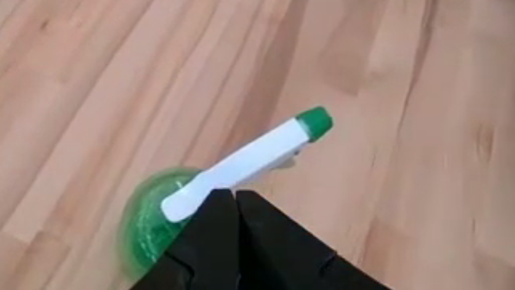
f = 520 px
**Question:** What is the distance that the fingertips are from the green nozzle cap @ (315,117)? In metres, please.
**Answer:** 0.16

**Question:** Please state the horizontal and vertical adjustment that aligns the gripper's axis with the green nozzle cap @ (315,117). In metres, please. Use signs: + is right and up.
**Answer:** 0.05, -0.03

